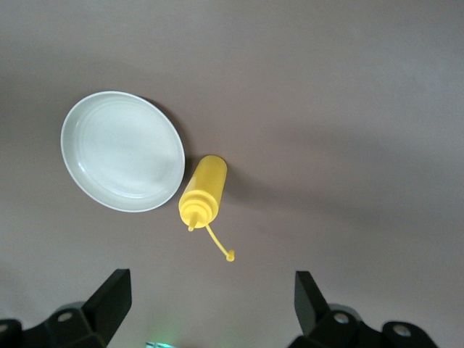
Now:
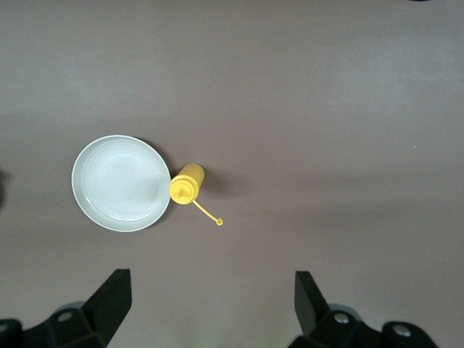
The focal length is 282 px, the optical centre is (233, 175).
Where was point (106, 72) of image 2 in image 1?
[136, 0]
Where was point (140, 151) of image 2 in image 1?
[155, 121]
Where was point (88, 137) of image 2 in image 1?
[93, 82]
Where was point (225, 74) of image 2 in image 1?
[296, 55]
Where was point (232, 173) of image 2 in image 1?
[260, 181]
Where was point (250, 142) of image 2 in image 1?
[295, 152]
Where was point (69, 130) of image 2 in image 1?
[69, 66]
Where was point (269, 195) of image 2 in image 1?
[294, 218]
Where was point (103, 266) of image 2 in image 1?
[82, 232]
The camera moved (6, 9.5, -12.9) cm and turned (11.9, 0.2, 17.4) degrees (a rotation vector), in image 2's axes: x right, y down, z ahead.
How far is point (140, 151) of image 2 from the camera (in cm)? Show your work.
In image 1: (155, 121)
Lens distortion: small
Without the rotation = (155, 121) rotated by (-11.9, -0.2, -17.4) degrees = (151, 205)
Shift in y = 205 - 151 = 54 px
Pixels from centre = 205 - 175 = 30 px
Depth = (focal length * move down - pixels from centre * move ahead) / shift = (282 * 9.5 - 30 * (-12.9)) / 54 = (2679 - (-387)) / 54 = 3066 / 54 = 56.8 cm
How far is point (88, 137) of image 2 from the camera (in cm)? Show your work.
In image 1: (93, 82)
Lens distortion: small
Without the rotation = (93, 82) rotated by (-11.9, -0.2, -17.4) degrees = (84, 187)
Shift in y = 187 - 137 = 50 px
Pixels from centre = 187 - 175 = 12 px
Depth = (focal length * move down - pixels from centre * move ahead) / shift = (282 * 9.5 - 12 * (-12.9)) / 50 = (2679 - (-154.8)) / 50 = 2833.8 / 50 = 56.7 cm
